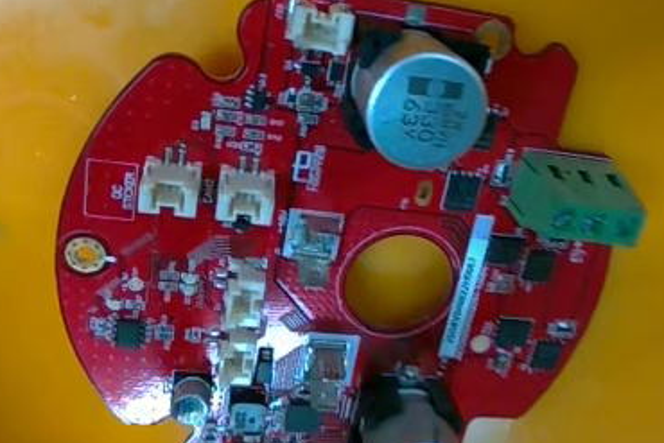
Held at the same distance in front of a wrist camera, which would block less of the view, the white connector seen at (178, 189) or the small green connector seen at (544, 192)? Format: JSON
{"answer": "the white connector"}
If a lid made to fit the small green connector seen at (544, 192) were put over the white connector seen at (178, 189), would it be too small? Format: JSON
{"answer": "no"}
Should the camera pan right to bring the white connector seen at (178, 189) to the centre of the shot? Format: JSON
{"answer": "no"}
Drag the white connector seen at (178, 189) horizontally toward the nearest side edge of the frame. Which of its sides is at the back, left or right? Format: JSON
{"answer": "right"}
